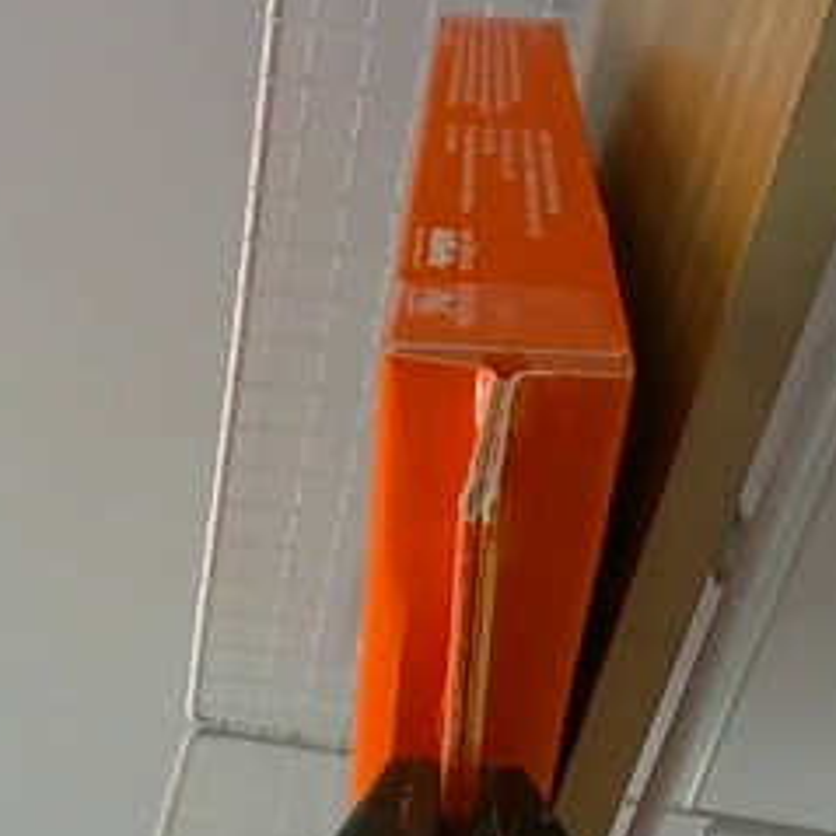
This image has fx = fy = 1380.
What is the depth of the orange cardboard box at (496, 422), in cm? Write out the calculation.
Real span ≈ 2.3 cm
Edge pixels: (377, 406), (620, 439)
Span in pixels = √((620 - 377)² + (439 - 406)²) = 245 px
Distance from the camera = focal length × real span / span in pixels = 1380 × 2.3 / 245 = 13.0 cm
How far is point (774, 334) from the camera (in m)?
0.144
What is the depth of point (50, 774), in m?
0.460
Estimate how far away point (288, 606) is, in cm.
41.1
